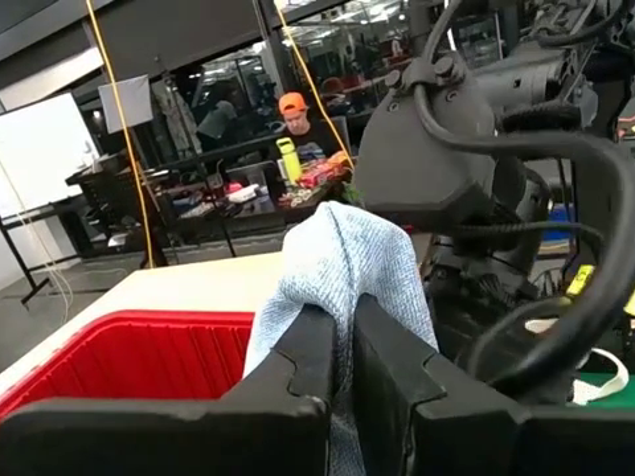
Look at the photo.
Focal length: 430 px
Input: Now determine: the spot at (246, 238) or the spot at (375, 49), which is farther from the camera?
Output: the spot at (375, 49)
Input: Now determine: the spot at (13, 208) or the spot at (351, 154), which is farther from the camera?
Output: the spot at (13, 208)
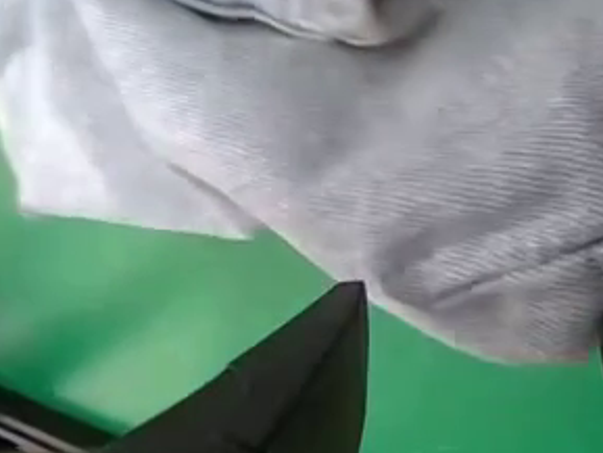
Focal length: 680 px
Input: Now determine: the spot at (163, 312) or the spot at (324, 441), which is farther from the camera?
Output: the spot at (163, 312)
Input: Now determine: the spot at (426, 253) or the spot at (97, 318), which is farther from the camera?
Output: the spot at (97, 318)
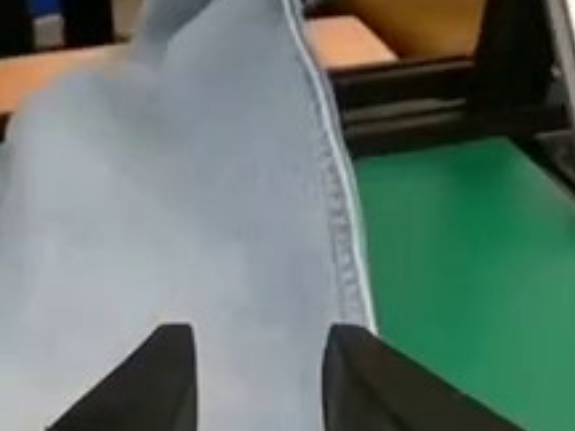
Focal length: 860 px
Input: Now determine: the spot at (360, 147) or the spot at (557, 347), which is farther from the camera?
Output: the spot at (360, 147)
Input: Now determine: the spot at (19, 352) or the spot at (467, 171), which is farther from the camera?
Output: the spot at (467, 171)
